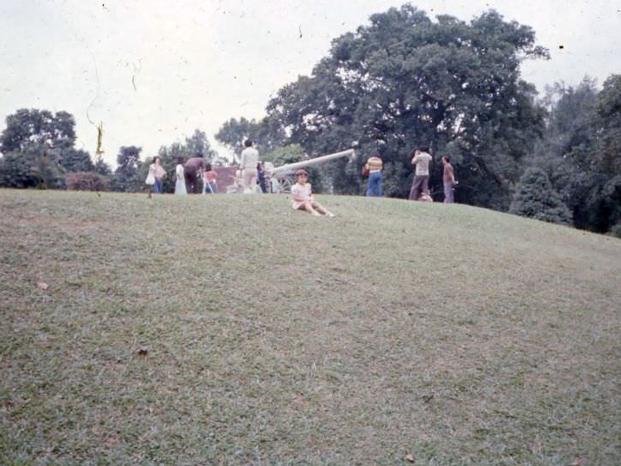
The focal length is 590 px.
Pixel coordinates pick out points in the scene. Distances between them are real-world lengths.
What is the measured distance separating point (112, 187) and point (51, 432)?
99.5 feet

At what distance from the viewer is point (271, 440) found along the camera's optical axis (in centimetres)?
469

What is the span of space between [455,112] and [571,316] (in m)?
24.8

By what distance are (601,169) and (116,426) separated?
110ft

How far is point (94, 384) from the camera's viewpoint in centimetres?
483

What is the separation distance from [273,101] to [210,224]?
28367 mm

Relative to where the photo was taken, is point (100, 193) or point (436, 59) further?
point (436, 59)

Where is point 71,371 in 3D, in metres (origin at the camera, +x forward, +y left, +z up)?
(4.94, 2.00, -1.16)

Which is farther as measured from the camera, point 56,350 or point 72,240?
point 72,240

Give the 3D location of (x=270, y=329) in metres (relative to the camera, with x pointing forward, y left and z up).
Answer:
(6.38, 0.43, -1.04)

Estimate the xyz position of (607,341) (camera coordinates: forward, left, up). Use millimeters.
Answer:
(7834, -3892, -1423)

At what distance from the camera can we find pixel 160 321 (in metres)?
6.02

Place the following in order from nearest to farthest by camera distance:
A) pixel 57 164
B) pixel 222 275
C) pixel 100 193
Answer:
1. pixel 222 275
2. pixel 100 193
3. pixel 57 164

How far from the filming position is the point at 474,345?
692cm

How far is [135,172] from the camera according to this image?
36.2m

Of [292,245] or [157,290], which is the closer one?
[157,290]

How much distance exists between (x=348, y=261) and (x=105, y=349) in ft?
15.2

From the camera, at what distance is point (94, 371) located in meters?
4.99

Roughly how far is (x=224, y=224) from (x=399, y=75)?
23624 millimetres

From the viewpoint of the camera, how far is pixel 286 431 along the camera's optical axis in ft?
15.8

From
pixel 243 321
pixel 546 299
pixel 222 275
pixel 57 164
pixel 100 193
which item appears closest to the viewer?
pixel 243 321

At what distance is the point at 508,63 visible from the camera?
3190 cm

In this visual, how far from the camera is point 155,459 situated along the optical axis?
424 centimetres
